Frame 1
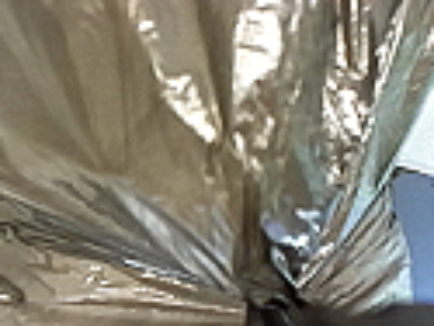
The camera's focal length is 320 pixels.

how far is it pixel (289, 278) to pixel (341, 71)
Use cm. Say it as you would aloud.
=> nine centimetres
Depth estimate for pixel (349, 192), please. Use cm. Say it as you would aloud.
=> fourteen centimetres
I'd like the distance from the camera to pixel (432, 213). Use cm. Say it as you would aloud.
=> fifty-one centimetres
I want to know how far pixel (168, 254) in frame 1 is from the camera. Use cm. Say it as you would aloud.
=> thirteen centimetres
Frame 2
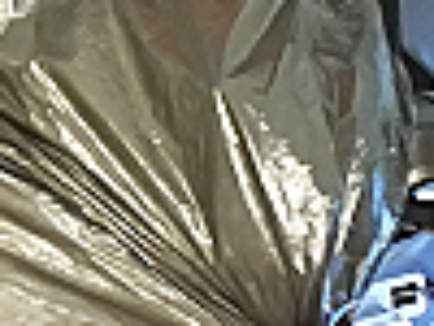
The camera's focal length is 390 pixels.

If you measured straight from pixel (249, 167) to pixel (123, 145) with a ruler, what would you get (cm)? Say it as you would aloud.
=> four centimetres
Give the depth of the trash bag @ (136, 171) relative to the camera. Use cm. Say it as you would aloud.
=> thirteen centimetres
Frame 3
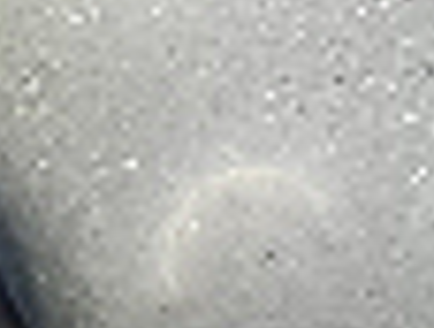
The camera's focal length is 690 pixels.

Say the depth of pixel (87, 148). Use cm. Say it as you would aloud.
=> fifty-six centimetres
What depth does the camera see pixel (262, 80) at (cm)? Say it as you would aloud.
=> forty-eight centimetres
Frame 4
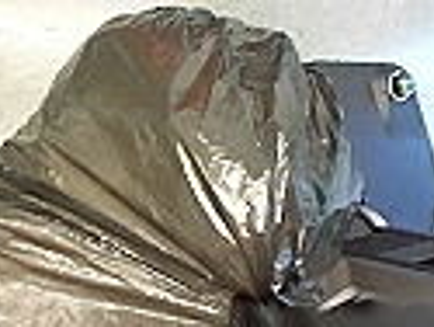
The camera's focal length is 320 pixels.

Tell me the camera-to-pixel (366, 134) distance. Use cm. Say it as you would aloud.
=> fifty-six centimetres
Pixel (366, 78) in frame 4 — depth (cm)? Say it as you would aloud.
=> fifty-eight centimetres
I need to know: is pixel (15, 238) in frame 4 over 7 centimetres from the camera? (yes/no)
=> yes
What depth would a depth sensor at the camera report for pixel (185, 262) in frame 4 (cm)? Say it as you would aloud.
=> thirteen centimetres
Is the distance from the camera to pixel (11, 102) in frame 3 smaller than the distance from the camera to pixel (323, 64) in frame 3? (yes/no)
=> no
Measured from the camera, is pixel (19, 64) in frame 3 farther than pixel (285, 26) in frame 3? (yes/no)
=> yes
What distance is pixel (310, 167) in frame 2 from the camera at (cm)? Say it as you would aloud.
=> thirteen centimetres
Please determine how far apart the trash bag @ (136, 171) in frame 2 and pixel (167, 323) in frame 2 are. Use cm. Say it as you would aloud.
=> five centimetres
